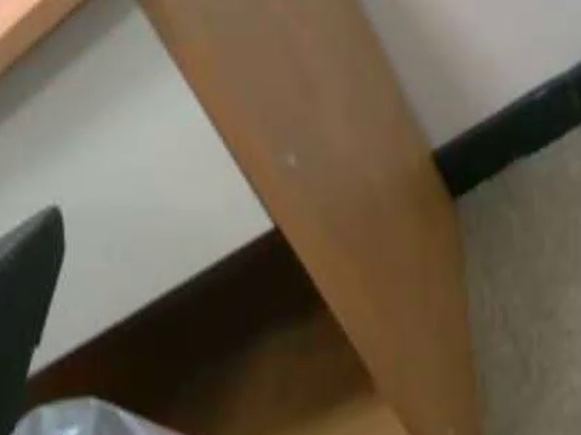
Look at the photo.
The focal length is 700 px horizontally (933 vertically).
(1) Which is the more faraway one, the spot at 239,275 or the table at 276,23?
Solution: The spot at 239,275
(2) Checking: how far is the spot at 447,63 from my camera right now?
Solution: 72.9 cm
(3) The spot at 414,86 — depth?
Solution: 74.4 cm
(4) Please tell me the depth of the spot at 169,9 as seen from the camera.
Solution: 36.6 cm
